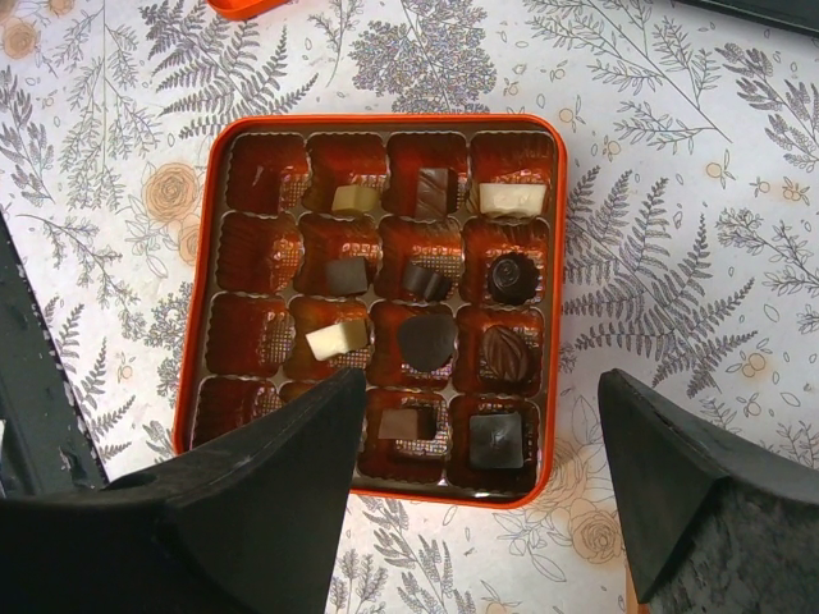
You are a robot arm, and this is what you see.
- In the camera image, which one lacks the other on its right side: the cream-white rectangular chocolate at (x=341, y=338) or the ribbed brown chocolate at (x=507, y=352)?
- The ribbed brown chocolate.
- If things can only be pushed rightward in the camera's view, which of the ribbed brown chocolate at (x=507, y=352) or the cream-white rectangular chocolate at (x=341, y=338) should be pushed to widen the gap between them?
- The ribbed brown chocolate.
